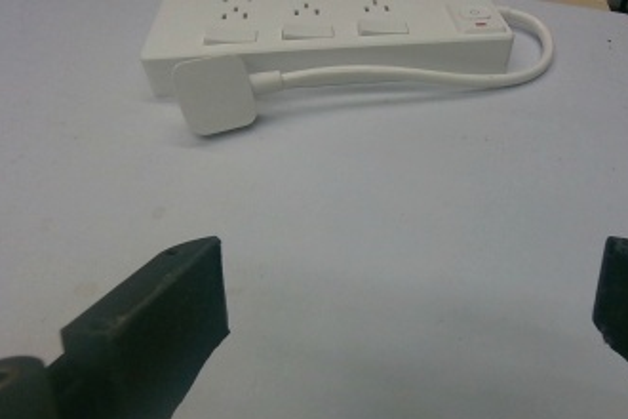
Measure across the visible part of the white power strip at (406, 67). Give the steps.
True size ≈ 23.7 cm
Edge pixels: (145, 67), (547, 67)
Size in pixels = 547 - 145 = 402 px
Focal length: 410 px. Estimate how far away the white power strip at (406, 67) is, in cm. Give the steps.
Distance = focal length · true size / size in pixels = 410 · 23.7 / 402 = 24.2 cm
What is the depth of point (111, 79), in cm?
25.3
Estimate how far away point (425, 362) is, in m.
0.14
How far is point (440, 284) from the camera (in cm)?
16.5
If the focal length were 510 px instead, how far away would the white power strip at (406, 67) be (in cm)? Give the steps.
Distance = focal length · true size / size in pixels = 510 · 23.7 / 402 = 30.1 cm
